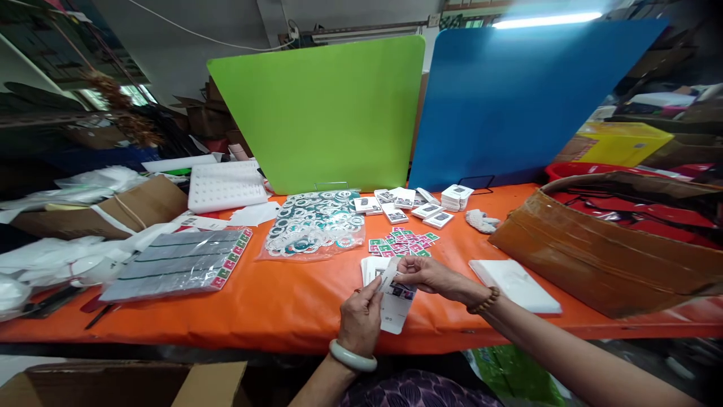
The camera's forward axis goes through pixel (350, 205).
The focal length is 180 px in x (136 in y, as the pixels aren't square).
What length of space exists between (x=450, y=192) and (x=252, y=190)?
83.6 centimetres

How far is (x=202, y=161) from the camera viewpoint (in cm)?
90.5

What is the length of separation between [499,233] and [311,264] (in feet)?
1.759

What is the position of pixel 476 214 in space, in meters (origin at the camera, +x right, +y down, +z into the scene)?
(0.417, 0.038, 0.595)

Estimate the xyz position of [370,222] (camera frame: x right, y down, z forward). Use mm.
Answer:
(67, 80, 637)

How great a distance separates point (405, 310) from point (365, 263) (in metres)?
0.159

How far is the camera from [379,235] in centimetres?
58.1

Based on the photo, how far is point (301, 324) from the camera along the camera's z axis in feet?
1.226

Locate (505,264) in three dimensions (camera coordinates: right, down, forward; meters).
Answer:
(0.367, 0.184, 0.427)

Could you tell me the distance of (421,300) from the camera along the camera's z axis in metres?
0.400

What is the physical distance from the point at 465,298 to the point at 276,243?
1.709ft

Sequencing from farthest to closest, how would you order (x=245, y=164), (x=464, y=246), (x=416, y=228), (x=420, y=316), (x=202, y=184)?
(x=245, y=164) > (x=202, y=184) > (x=416, y=228) > (x=464, y=246) > (x=420, y=316)

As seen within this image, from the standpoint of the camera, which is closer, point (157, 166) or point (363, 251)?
point (363, 251)

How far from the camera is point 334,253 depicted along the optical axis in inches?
20.93

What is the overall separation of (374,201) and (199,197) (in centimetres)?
73.0

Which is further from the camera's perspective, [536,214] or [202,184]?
[202,184]

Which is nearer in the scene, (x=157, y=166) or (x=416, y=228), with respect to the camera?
(x=416, y=228)

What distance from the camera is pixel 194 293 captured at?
44.9cm

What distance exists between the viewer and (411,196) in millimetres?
702

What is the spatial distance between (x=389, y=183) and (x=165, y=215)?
36.23 inches

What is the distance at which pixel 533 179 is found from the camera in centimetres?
84.1

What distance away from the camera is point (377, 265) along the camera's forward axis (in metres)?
0.444

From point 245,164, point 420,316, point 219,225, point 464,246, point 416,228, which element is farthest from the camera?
point 245,164
